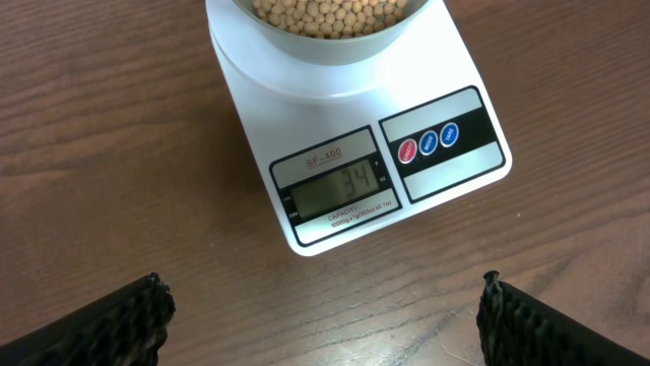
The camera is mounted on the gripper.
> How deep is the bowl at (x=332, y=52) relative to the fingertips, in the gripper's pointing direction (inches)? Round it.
4 inches.
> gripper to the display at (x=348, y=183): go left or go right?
Right.
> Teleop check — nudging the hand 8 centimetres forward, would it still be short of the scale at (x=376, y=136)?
Yes.
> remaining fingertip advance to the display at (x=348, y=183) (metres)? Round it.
0.11 metres.
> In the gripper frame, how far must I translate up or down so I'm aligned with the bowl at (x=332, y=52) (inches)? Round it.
2 inches up.
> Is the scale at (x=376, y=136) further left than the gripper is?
No.
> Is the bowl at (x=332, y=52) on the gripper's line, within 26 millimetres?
No.
